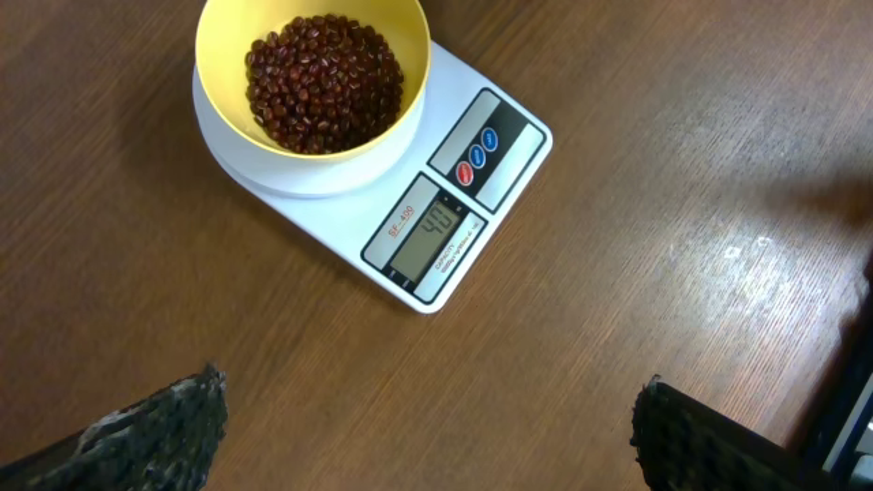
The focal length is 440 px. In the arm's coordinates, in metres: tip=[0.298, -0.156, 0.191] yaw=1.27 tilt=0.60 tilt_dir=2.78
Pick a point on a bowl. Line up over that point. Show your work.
Bowl: at (313, 83)
Going straight down, the gripper lands at: (424, 341)
Error right in the picture ≈ -0.067 m
Error up in the picture ≈ 0.150 m
Picture right, in the arm's axes = (cos(yaw), sin(yaw)) = (cos(1.27), sin(1.27)) = (0.296, 0.955)
Picture up, in the arm's axes = (-sin(yaw), cos(yaw)) = (-0.955, 0.296)
Move = error right * picture right + error up * picture up = -0.067 * (0.296, 0.955) + 0.150 * (-0.955, 0.296) = (-0.163, -0.020) m
New position = tip + move = (0.298, -0.156) + (-0.163, -0.020) = (0.135, -0.176) m
Length of the move = sqrt((-0.163)^2 + (-0.020)^2) = 0.164 m
Lined up before the move (within 0.02 m)? 0.164 >= 0.02, so no
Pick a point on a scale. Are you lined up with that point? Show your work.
Scale: at (450, 205)
Going straight down, the gripper lands at: (424, 341)
Error right in the picture ≈ 0.016 m
Error up in the picture ≈ 0.088 m
Picture right, in the arm's axes = (cos(yaw), sin(yaw)) = (cos(1.27), sin(1.27)) = (0.296, 0.955)
Picture up, in the arm's axes = (-sin(yaw), cos(yaw)) = (-0.955, 0.296)
Move = error right * picture right + error up * picture up = 0.016 * (0.296, 0.955) + 0.088 * (-0.955, 0.296) = (-0.079, 0.041) m
New position = tip + move = (0.298, -0.156) + (-0.079, 0.041) = (0.219, -0.115) m
Length of the move = sqrt((-0.079)^2 + 0.041^2) = 0.089 m
Lined up (within 0.02 m)? 0.089 >= 0.02, so no
